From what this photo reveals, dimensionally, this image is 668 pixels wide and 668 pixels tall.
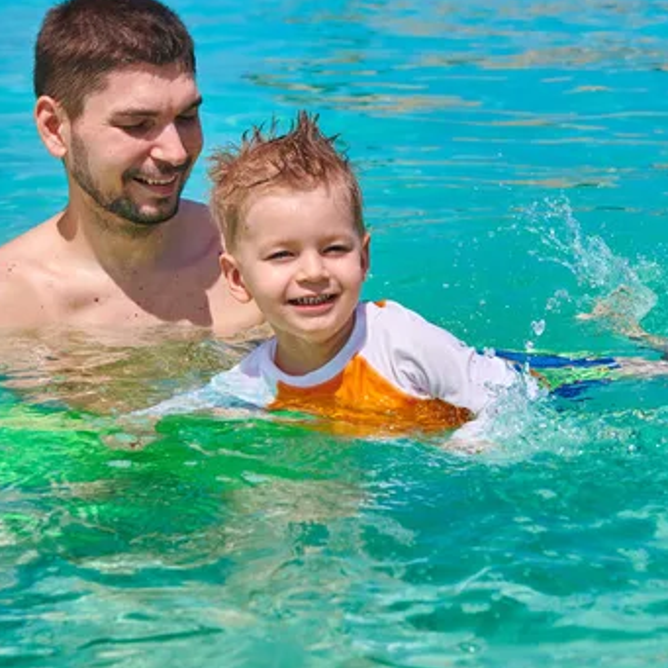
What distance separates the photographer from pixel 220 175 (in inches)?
163

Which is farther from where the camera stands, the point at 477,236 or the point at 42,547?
the point at 477,236

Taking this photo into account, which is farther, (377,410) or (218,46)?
(218,46)

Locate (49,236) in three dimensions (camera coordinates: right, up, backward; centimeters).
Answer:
(-90, 31, -529)

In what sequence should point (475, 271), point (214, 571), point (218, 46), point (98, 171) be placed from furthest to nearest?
1. point (218, 46)
2. point (475, 271)
3. point (98, 171)
4. point (214, 571)

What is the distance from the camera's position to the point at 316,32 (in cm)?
1671

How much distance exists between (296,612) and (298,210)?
994 mm

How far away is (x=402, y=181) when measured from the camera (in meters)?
8.97

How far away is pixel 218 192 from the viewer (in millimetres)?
4162

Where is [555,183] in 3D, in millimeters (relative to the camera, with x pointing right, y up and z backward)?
(1188, 809, -8757)

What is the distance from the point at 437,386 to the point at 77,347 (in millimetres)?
1469

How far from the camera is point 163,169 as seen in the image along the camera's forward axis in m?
4.86

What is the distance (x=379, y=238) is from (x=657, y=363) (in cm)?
292

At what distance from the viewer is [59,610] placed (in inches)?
139

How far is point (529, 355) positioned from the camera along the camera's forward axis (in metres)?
4.97

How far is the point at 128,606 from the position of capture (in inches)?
139

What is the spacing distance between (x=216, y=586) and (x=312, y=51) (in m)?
11.9

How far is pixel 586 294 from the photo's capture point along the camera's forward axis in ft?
21.2

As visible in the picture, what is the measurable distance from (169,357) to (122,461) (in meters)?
0.87

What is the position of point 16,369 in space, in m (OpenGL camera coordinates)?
(-0.99, -0.11, -5.23)

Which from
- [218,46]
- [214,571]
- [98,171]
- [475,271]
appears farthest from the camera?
[218,46]

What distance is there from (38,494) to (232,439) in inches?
21.4

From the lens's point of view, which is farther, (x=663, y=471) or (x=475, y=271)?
(x=475, y=271)
